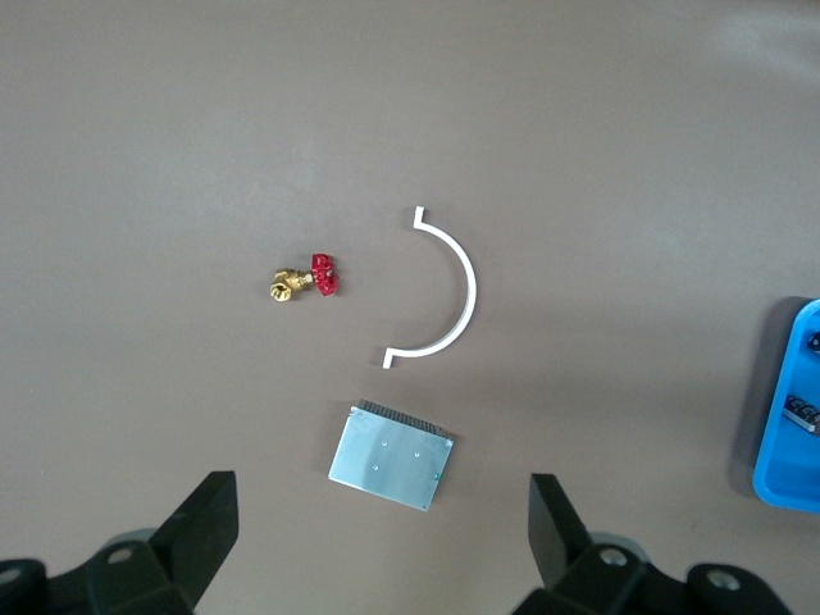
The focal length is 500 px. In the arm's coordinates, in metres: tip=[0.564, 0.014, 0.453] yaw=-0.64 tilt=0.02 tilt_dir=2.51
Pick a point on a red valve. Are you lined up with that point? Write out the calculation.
Red valve: at (326, 281)
Spot straight below the gripper: (412, 330)
Error right in the picture ≈ -0.098 m
Error up in the picture ≈ 0.064 m
Picture right, in the arm's axes = (cos(yaw), sin(yaw)) = (cos(-0.64), sin(-0.64)) = (0.802, -0.597)
Picture up, in the arm's axes = (-sin(yaw), cos(yaw)) = (0.597, 0.802)
Move = error right × picture right + error up × picture up = -0.098 × (0.802, -0.597) + 0.064 × (0.597, 0.802) = (-0.040, 0.110) m
Target = tip + move = (0.564, 0.014) + (-0.040, 0.110) = (0.524, 0.124) m
Length of the move = √((-0.040)² + 0.110²) = 0.117 m
Lined up (within 0.02 m)? 0.117 ≥ 0.02, so no
